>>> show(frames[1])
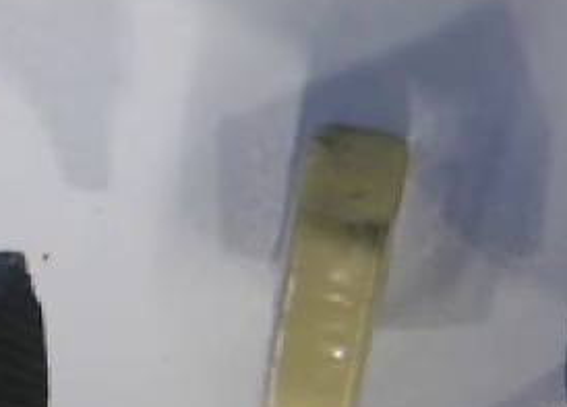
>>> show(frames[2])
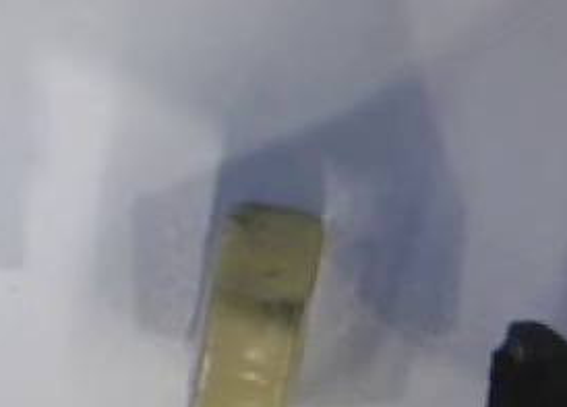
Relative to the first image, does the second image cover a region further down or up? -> up
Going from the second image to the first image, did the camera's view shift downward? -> yes
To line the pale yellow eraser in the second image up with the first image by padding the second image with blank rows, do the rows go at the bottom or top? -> bottom
